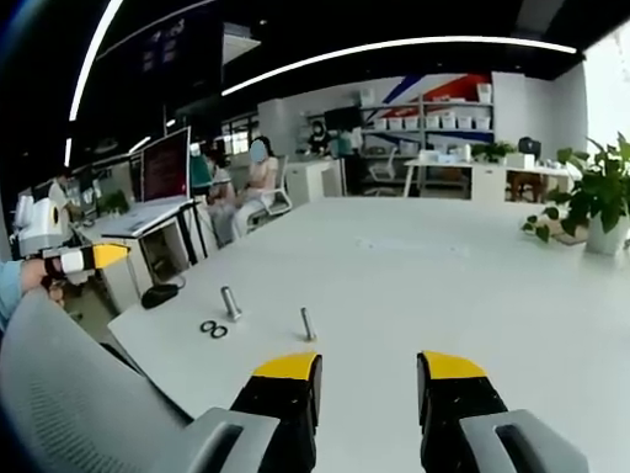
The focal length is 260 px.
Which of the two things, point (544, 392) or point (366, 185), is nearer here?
point (544, 392)

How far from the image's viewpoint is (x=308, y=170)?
12.042ft

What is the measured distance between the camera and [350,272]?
1.889 feet

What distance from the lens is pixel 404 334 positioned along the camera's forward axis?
1.188 feet

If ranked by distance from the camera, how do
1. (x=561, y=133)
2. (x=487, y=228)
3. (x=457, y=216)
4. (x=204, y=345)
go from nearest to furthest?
(x=204, y=345) < (x=487, y=228) < (x=457, y=216) < (x=561, y=133)

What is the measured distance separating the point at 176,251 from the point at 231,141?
4153mm

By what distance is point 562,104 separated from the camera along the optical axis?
262.7 cm

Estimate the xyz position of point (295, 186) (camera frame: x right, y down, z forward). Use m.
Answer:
(-0.288, -0.724, 3.753)

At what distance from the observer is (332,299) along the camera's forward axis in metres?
0.487

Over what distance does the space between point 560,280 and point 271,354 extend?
59.6 cm

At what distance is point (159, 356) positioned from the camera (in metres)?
0.372

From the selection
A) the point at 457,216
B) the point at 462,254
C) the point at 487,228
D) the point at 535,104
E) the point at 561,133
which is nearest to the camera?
the point at 462,254

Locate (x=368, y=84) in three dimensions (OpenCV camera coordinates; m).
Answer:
(1.099, -3.516, 5.164)

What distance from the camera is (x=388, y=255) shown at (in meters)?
0.630

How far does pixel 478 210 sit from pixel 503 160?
8.072 ft

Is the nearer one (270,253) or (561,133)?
(270,253)

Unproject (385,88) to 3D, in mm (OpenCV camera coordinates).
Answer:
(1462, -3358, 5005)

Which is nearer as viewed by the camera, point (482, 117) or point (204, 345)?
point (204, 345)

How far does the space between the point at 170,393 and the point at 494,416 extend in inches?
16.27

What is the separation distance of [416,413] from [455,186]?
15.266 ft

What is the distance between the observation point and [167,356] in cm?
37.4

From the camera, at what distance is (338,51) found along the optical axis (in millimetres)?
3740

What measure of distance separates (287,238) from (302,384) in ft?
2.578
